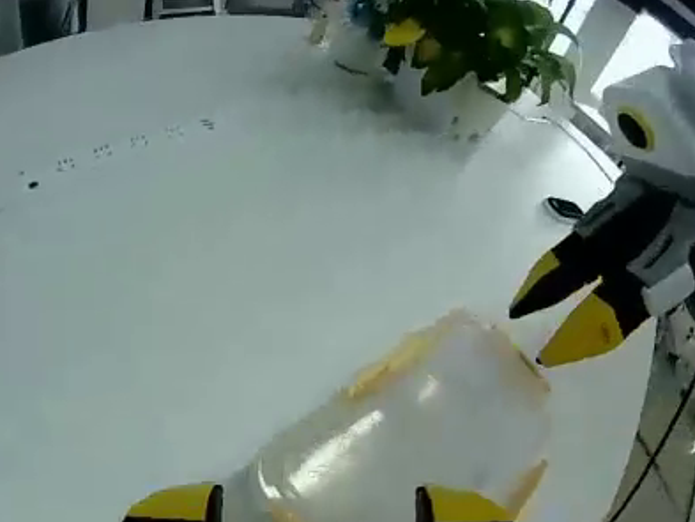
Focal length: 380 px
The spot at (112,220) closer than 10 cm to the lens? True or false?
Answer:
false
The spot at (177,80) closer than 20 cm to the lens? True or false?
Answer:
false
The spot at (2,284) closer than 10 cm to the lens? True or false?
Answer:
false
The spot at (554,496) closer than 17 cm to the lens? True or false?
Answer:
false
